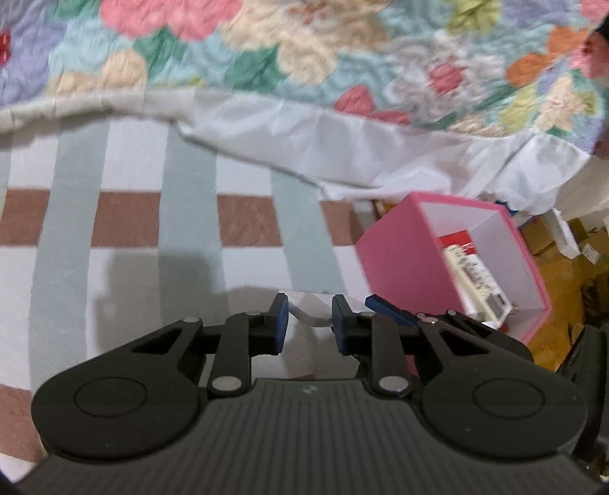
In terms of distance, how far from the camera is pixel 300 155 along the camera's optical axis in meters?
0.337

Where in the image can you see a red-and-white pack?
(455, 240)

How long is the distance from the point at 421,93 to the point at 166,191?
0.306 meters

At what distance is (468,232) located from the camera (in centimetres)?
47.3

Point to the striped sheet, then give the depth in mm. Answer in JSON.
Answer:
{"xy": [152, 267], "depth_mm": 234}

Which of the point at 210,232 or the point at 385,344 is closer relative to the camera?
the point at 385,344

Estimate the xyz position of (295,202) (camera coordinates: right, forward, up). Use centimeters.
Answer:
(-1.4, 35.2, 4.1)

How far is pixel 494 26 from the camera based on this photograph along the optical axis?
18.0 cm

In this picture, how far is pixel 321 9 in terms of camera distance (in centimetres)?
21.1

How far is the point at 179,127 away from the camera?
0.279 m

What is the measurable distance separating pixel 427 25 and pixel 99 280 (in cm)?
39.1

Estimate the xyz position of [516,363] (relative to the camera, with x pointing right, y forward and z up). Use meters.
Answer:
(0.058, 0.057, -0.036)

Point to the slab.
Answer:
[310,310]

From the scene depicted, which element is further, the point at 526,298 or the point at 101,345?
the point at 526,298

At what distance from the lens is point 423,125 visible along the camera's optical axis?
0.333 metres

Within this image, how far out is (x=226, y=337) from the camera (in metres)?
0.084

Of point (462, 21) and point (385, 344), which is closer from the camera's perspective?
point (385, 344)

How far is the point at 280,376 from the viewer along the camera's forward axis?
23.3 cm

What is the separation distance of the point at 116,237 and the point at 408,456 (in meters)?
0.281

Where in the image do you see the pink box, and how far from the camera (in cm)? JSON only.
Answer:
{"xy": [400, 259], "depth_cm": 28.8}

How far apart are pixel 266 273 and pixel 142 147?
0.195m
